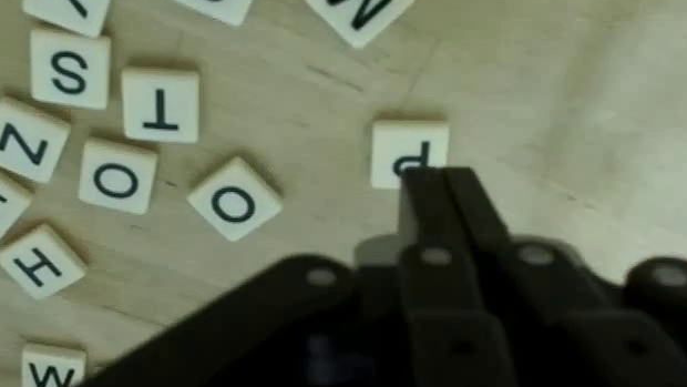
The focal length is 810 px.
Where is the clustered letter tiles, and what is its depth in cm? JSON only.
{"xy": [70, 70], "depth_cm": 19.6}
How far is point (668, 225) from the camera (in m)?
0.214
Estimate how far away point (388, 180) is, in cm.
21.0
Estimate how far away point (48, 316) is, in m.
0.241
